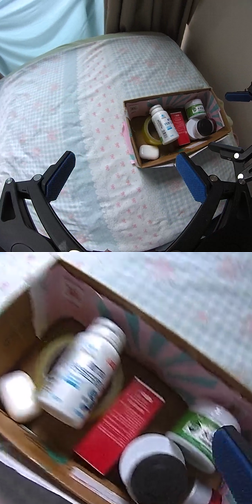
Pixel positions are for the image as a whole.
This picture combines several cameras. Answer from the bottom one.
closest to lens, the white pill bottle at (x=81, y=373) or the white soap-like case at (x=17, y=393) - The white pill bottle
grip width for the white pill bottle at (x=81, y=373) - 0.053 m
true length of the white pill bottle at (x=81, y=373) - 0.109 m
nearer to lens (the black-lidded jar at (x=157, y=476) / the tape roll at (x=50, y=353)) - The black-lidded jar
